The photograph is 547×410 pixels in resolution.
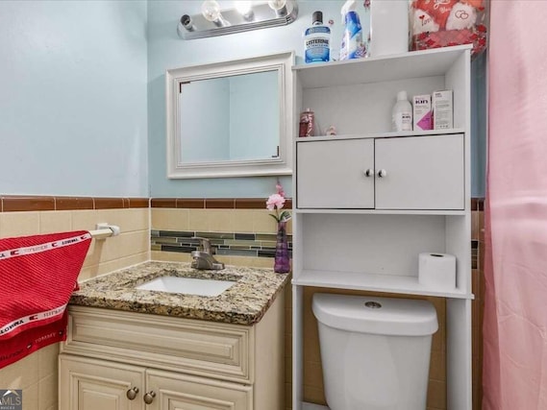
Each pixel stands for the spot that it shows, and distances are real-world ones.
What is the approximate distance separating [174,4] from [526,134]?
1566 mm

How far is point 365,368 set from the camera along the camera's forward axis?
102 centimetres

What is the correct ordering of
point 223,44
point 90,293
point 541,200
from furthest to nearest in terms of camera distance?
point 223,44 > point 90,293 > point 541,200

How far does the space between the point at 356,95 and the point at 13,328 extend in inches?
54.3

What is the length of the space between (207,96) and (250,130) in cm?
30

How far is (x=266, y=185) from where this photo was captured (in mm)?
1338

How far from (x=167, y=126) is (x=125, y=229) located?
540 millimetres

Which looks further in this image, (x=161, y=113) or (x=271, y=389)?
(x=161, y=113)

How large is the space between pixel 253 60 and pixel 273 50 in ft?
0.34

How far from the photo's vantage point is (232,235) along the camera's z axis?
4.48ft

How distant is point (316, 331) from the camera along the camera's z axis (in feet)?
4.20

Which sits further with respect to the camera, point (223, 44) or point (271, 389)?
point (223, 44)

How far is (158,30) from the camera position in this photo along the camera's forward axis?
1474mm

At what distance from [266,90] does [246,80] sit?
4.4 inches

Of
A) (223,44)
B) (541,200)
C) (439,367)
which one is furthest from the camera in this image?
(223,44)

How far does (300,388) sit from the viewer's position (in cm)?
119

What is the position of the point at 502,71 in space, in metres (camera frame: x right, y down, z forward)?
(0.69, -0.41, 0.90)

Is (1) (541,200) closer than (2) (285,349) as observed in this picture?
Yes

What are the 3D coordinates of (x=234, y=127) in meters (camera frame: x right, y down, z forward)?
(-0.19, -0.36, 1.37)

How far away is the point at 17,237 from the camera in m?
0.85

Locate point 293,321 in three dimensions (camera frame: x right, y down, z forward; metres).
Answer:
(0.07, 0.43, 1.09)

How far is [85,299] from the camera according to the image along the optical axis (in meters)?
0.93

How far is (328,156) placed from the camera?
3.48 feet
